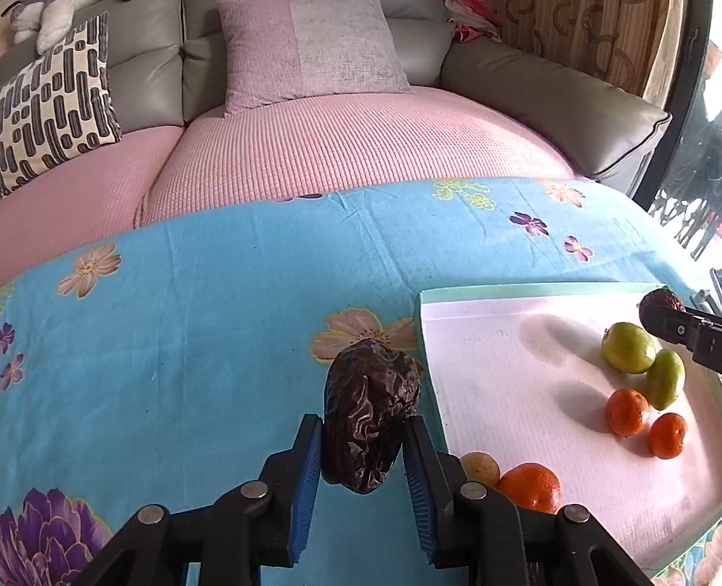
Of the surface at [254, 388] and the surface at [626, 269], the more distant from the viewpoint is the surface at [626, 269].
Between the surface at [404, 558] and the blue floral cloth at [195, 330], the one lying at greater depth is the blue floral cloth at [195, 330].
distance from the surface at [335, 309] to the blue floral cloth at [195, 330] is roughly 11.3 cm
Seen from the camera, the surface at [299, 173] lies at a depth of 43.9 cm.
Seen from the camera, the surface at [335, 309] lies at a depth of 26.9 cm.
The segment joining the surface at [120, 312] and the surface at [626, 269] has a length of 53.2 cm.
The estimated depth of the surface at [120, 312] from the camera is 25.8 cm.
